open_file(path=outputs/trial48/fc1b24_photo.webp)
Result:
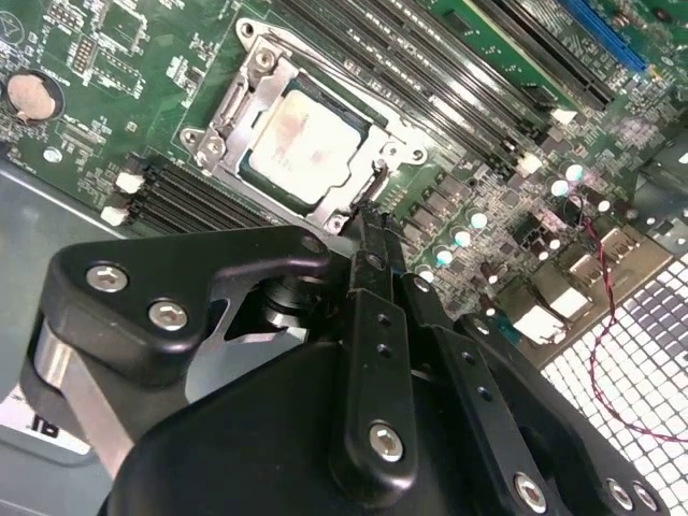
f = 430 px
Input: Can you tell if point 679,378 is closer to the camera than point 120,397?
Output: Nope
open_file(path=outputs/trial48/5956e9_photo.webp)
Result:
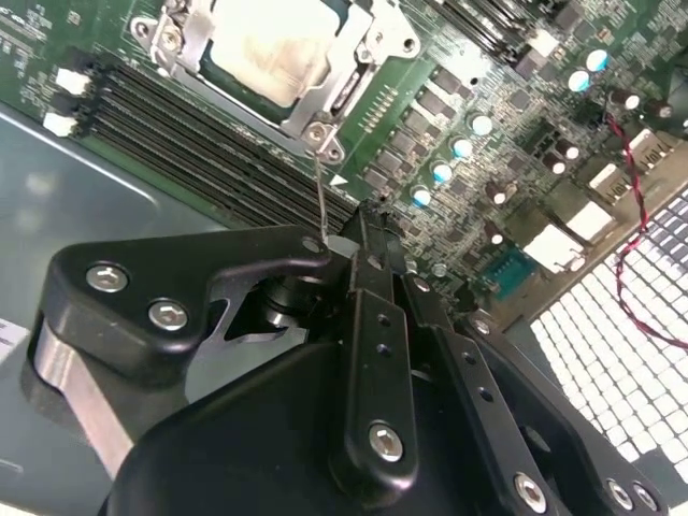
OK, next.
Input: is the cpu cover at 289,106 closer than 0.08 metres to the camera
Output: Nope
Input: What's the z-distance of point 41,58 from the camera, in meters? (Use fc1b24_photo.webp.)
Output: 0.186 metres
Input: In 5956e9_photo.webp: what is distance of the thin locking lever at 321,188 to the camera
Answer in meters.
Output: 0.205 metres
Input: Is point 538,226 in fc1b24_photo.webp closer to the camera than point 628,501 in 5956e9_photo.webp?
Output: Nope
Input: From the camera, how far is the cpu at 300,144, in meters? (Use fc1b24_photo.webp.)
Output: 0.196 metres
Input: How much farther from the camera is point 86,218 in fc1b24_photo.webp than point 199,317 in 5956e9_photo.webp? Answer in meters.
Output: 0.143 metres
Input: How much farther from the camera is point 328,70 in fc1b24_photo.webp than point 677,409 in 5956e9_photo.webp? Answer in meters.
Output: 0.055 metres
